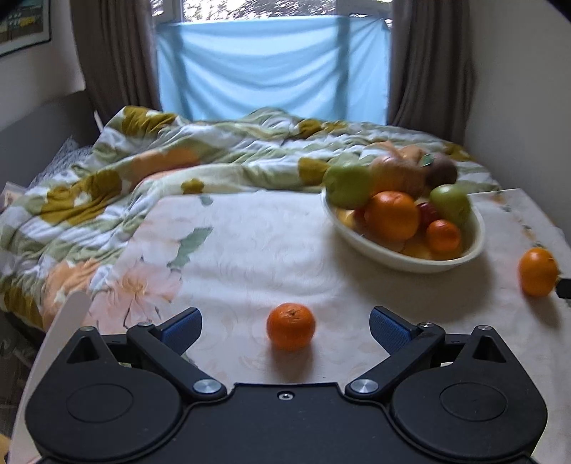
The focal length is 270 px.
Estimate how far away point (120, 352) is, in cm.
8.1
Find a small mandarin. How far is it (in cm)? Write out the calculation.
Location: (291, 326)
Edge pixels: (266, 327), (315, 327)
Size in the image = 315 − 266 = 49 px
Real size ≈ 3.4 cm
Distance = focal length × real size ÷ size in the image = 270 × 3.4 ÷ 49 = 18.7 cm
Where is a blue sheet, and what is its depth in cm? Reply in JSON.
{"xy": [271, 68], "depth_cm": 118.6}
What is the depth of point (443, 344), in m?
0.08
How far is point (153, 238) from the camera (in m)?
0.28
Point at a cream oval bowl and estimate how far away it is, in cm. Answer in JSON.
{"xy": [476, 228], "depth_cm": 24.4}
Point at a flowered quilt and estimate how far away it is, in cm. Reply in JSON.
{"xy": [107, 171], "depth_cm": 71.6}
